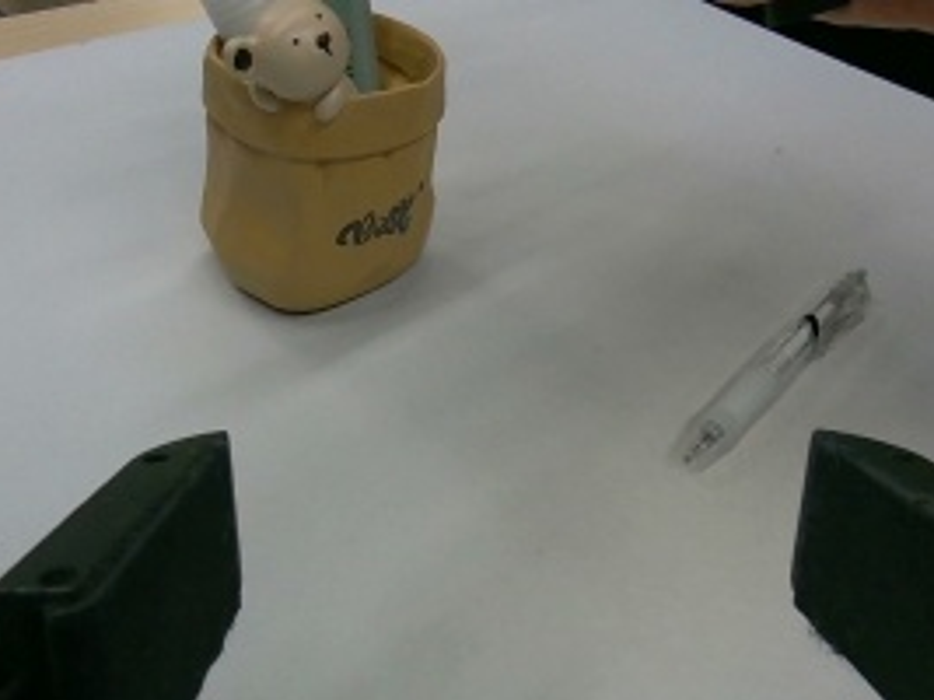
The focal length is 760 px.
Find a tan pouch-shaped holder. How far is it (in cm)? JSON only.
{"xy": [316, 201], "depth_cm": 23.9}
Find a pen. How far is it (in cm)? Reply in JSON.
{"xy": [799, 341], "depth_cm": 28.5}
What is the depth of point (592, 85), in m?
0.436
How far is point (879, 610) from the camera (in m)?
0.085
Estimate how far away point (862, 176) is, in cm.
40.5
